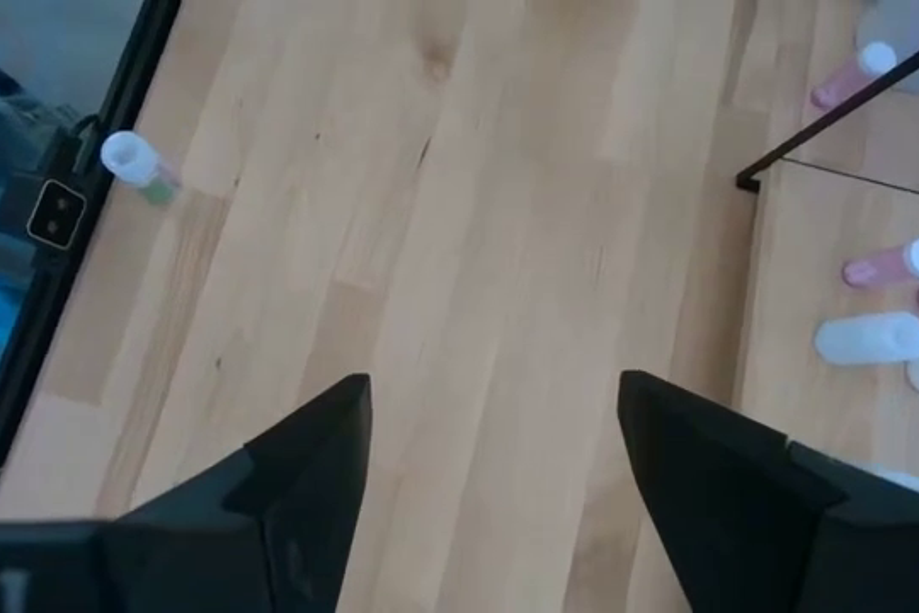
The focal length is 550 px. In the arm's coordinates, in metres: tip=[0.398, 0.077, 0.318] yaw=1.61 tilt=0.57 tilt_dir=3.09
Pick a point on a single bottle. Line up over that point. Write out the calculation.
Single bottle: at (131, 160)
Going straight down, the gripper lands at: (431, 411)
Offset right in the image ≈ -0.216 m
Offset up in the image ≈ 0.171 m
Image right, in the arm's axes = (cos(yaw), sin(yaw)) = (cos(1.61), sin(1.61)) = (-0.039, 0.999)
Image up, in the arm's axes = (-sin(yaw), cos(yaw)) = (-0.999, -0.039)
Move = offset right · image right + offset up · image up = -0.216 · (-0.039, 0.999) + 0.171 · (-0.999, -0.039) = (-0.162, -0.222) m
New position = tip + move = (0.398, 0.077) + (-0.162, -0.222) = (0.236, -0.145) m
Length of the move = √((-0.162)² + (-0.222)²) = 0.275 m
Lined up before moving (within 0.02 m)? 0.275 ≥ 0.02, so no
